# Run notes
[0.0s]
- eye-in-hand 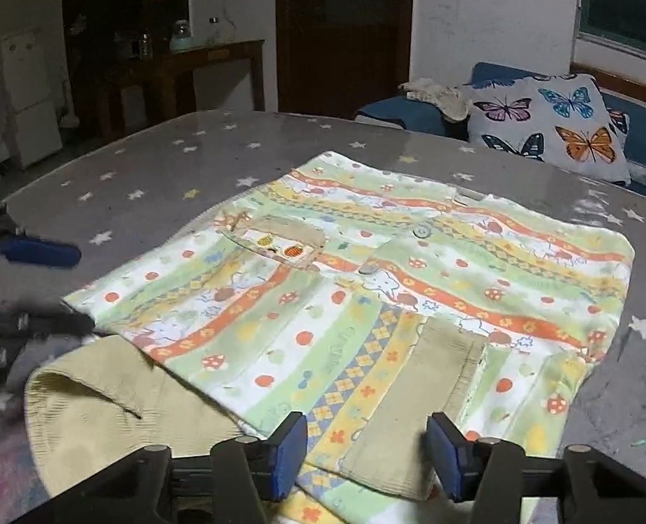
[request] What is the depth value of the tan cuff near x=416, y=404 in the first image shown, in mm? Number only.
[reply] 178
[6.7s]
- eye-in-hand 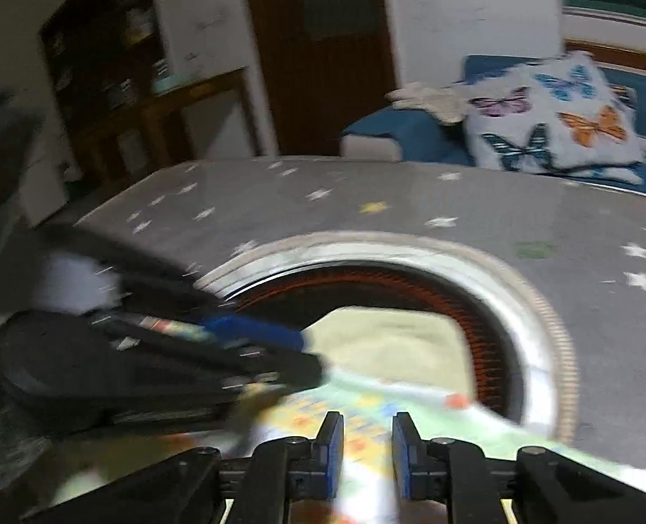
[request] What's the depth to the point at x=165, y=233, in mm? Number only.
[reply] 465
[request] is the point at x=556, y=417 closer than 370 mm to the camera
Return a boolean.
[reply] True
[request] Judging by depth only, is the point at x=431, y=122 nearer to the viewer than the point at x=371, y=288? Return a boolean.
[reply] False
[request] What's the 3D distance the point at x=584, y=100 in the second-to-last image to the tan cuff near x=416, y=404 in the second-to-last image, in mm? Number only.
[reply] 1587
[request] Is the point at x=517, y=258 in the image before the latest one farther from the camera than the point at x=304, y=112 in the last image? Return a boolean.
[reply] False
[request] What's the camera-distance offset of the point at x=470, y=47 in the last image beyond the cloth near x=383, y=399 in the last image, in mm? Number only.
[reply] 1421
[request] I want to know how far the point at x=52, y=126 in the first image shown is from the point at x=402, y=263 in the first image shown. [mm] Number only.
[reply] 4566
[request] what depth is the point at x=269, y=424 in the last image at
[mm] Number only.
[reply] 182
